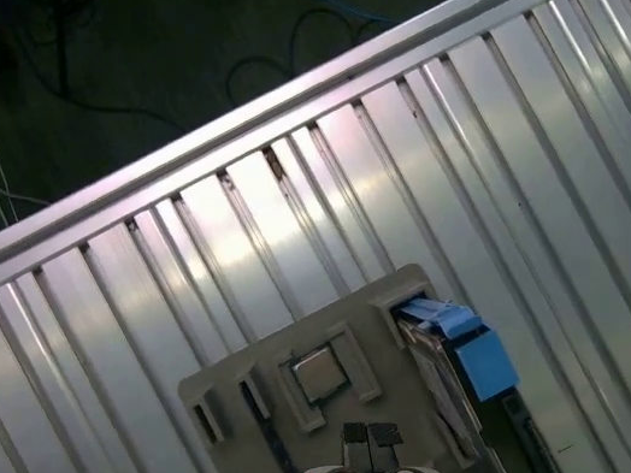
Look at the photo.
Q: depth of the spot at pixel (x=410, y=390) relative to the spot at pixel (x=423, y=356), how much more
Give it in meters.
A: approx. 0.074m
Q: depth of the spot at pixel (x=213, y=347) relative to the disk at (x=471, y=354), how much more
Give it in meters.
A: approx. 0.160m
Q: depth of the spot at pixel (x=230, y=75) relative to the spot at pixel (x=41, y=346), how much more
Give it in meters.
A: approx. 0.878m
